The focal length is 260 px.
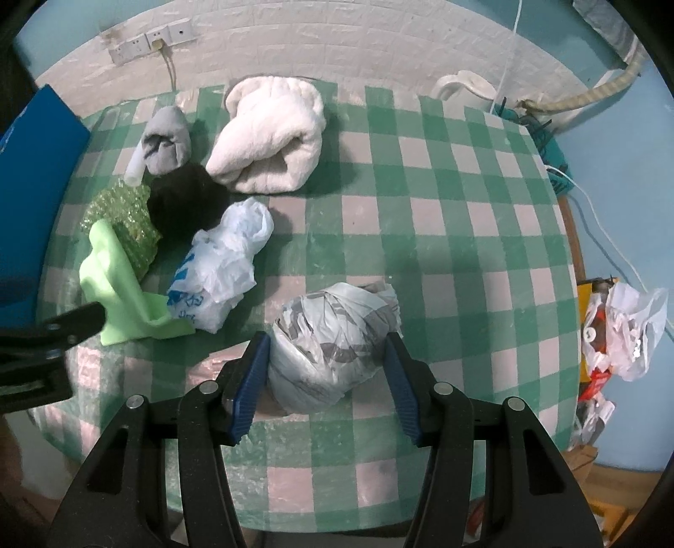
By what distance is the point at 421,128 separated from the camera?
0.733ft

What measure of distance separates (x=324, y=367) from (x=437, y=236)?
6.03 inches

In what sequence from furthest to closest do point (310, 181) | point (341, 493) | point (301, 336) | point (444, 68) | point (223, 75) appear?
1. point (223, 75)
2. point (444, 68)
3. point (310, 181)
4. point (341, 493)
5. point (301, 336)

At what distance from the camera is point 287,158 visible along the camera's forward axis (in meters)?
0.16

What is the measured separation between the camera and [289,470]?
5.45 inches

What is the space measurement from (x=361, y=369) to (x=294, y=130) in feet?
0.44

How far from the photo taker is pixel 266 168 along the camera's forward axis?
177mm

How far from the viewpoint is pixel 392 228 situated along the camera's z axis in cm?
20.4

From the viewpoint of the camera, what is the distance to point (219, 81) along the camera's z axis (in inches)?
24.81

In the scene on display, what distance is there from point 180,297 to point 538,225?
1.056 feet

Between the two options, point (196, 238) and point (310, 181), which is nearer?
point (196, 238)

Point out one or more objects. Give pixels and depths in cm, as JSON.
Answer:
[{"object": "green-and-white checked tablecloth", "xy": [442, 236], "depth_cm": 20.4}]

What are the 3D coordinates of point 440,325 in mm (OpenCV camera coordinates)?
(88, 41, 184)

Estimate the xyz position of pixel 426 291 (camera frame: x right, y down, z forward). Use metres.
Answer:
(0.078, 0.014, 0.191)

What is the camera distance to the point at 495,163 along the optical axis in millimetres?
220

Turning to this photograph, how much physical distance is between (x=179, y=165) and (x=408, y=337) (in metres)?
0.24

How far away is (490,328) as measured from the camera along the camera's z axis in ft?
0.60

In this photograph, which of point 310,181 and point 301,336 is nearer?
point 301,336
